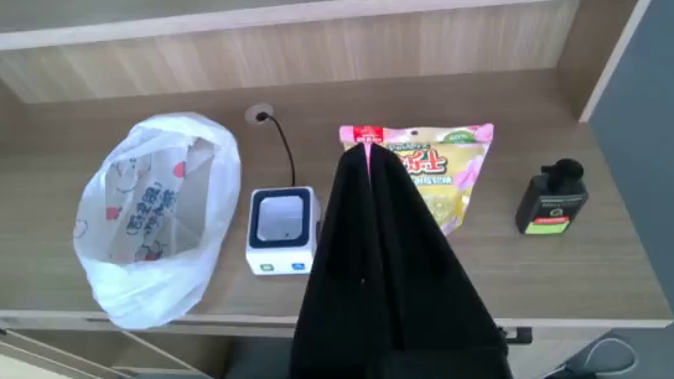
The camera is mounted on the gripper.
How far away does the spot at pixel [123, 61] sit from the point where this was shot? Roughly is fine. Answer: Maybe 0.74 m.
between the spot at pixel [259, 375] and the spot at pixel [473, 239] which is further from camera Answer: The spot at pixel [259, 375], by depth.
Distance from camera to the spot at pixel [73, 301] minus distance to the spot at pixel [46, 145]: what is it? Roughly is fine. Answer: Something like -0.19 m.
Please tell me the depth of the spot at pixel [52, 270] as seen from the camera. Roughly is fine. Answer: The spot at pixel [52, 270] sits about 0.61 m away.
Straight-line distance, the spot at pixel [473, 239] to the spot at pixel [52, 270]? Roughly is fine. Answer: Around 0.64 m, point to point.
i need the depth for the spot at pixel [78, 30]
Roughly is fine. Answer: Depth: 0.54 m.
